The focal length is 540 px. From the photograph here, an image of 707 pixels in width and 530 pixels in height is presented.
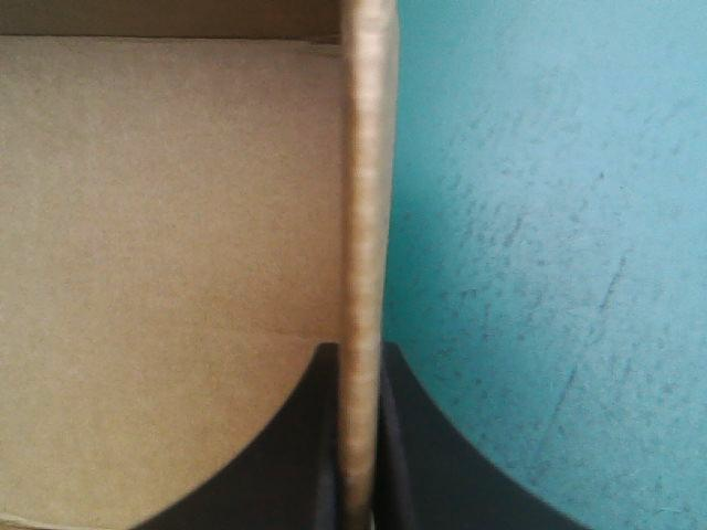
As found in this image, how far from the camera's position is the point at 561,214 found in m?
0.246

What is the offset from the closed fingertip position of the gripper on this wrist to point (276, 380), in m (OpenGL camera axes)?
(-0.028, -0.017, -0.068)

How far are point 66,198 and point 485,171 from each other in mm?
175

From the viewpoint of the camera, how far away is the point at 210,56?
17.6cm

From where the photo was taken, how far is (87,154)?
0.184 metres

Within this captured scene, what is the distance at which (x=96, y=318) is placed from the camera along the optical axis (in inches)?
7.57

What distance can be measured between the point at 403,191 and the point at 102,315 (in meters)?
0.142

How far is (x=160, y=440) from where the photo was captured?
198mm

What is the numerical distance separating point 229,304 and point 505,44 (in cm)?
17.9

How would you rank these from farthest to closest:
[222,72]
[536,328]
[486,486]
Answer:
[536,328]
[222,72]
[486,486]

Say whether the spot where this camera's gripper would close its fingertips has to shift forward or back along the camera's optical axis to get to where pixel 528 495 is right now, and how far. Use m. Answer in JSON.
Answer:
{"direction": "back", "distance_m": 0.054}

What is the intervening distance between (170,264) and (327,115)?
0.073 meters

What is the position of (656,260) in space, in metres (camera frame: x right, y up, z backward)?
(0.130, -0.009, -0.235)

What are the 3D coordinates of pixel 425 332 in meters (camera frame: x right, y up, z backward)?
(0.034, -0.044, -0.253)

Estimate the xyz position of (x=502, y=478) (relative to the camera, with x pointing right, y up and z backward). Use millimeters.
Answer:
(20, -31, -72)

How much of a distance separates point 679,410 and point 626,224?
79mm

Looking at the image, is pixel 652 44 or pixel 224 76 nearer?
pixel 224 76

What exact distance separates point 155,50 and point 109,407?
4.95 inches

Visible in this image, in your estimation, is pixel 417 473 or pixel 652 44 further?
pixel 652 44

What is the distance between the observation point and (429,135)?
0.264 metres

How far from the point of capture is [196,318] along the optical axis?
18.8 centimetres

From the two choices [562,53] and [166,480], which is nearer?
[166,480]

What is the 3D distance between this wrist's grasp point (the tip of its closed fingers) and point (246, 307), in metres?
0.074

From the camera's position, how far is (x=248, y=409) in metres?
0.192

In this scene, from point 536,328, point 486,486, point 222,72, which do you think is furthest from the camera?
point 536,328

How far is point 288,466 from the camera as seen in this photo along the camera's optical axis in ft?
0.240

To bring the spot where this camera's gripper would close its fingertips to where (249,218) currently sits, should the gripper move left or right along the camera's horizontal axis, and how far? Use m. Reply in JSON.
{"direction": "left", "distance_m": 0.036}
